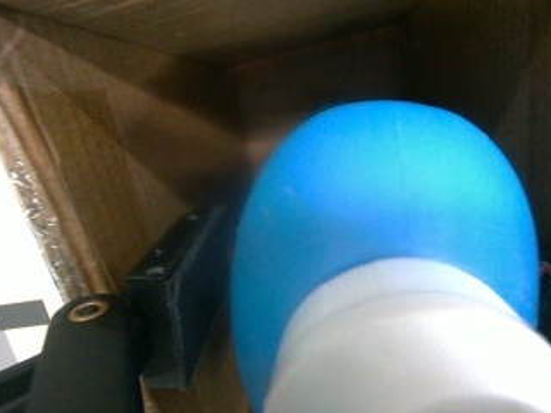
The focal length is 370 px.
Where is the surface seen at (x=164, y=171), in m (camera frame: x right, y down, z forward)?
(-0.033, -0.011, 0.114)

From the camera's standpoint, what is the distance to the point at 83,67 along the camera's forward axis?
0.276 feet

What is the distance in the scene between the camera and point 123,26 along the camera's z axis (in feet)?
0.294

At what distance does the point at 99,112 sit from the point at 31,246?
9.75 inches

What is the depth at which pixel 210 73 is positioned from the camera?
17.8 cm

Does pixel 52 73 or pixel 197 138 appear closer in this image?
pixel 52 73

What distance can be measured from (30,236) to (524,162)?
312 millimetres

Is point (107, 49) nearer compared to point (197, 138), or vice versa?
point (107, 49)

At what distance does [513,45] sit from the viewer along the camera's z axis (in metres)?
0.083

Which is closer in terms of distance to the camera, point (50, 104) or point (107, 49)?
point (50, 104)

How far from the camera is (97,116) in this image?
8.6cm

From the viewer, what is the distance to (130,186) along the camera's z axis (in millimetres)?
94

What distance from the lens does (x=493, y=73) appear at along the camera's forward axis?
0.313 feet

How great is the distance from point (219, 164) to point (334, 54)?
0.091 metres

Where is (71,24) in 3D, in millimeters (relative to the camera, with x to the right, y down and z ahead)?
(-43, -38, 81)

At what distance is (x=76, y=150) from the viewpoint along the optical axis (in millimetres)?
77

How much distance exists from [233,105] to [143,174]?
0.374 feet
